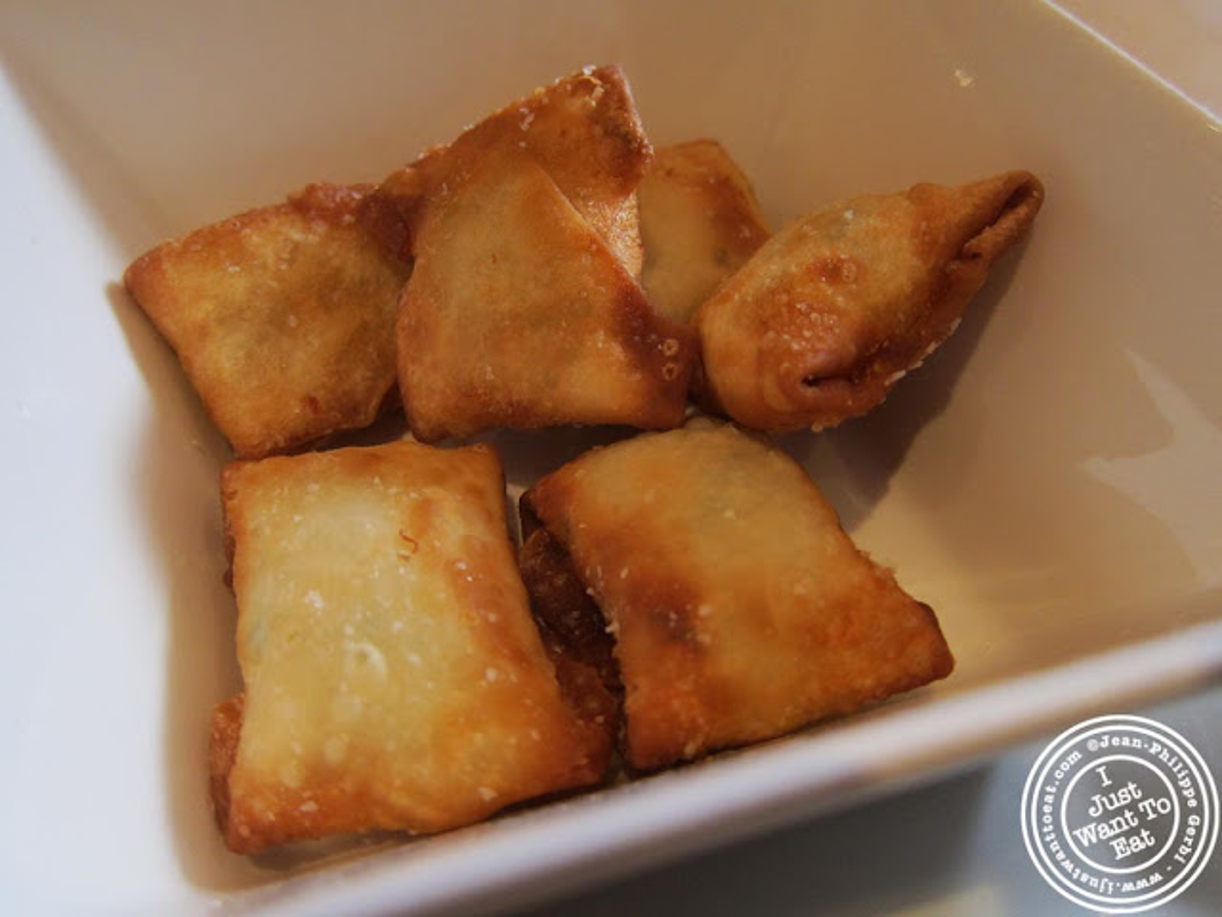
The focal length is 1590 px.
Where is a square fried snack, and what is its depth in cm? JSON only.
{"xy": [728, 591], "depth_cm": 18.8}
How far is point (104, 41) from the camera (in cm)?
22.1
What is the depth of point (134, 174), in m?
0.231
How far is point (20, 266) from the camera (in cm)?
20.4
